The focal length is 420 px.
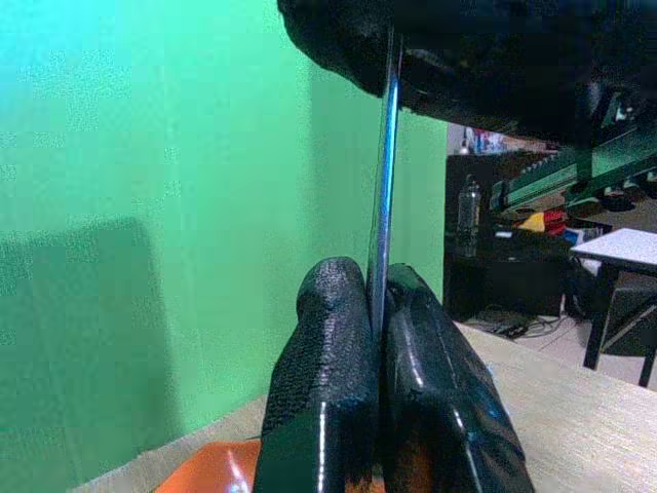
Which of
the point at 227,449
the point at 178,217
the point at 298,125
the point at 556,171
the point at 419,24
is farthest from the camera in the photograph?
the point at 298,125

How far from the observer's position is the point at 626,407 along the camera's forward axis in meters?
0.377

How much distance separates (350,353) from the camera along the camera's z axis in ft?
0.206

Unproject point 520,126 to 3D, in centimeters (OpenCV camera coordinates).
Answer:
(5.1, -3.3, 11.3)

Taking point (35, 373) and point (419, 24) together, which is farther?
point (35, 373)

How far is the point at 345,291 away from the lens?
0.077m

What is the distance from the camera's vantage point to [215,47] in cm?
31.9

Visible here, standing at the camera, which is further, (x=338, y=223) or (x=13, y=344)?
(x=338, y=223)

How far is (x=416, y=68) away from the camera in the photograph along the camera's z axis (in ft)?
0.304

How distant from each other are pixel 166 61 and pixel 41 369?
0.230 meters

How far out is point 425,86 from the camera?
10.0 centimetres

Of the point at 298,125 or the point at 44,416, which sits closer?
the point at 44,416

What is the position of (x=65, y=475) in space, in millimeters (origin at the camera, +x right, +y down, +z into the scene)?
(-192, 163, 296)

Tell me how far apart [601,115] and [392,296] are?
8.0 centimetres

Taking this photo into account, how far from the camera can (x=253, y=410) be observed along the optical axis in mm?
388

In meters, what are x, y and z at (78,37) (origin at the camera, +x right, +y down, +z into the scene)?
(-0.161, -0.133, 0.261)

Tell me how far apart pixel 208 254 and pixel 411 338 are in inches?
11.95

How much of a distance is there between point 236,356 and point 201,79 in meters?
0.238

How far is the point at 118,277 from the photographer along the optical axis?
30.1 centimetres

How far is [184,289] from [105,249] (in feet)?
0.226

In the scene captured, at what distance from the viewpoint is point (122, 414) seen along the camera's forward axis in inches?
12.52

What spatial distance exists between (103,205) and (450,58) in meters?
0.272

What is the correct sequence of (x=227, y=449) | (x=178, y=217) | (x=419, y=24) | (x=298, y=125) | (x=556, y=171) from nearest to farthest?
(x=419, y=24)
(x=556, y=171)
(x=227, y=449)
(x=178, y=217)
(x=298, y=125)
